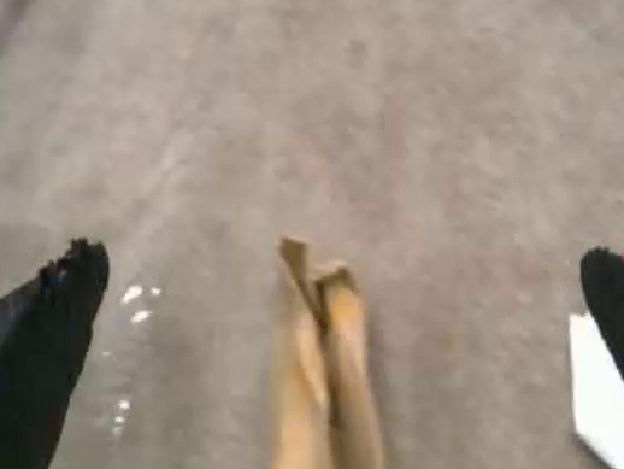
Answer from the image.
Prompt: camera to the surface at (176, 418) longer than camera to the brown paper bag @ (329, 410)?
A: No
B: Yes
Response: B

Prompt: camera to the surface at (75, 146) longer than camera to the surface at (331, 311)?
A: Yes
B: No
Response: A

Prompt: camera to the surface at (225, 352) longer than camera to the surface at (88, 147)?
A: Yes
B: No
Response: B

Prompt: I want to know how far the surface at (149, 388) is from the camera.
A: 71.6 cm
B: 46.4 cm
Response: B

Prompt: From the viewpoint of this shot, is the surface at (590, 188) under 30 cm away?
A: No
B: Yes
Response: A

Prompt: For the log: distance between the surface at (176, 418) and the brown paper bag @ (329, 410)?
A: 14.1 cm
B: 24.5 cm
C: 8.1 cm
D: 42.5 cm
Response: A

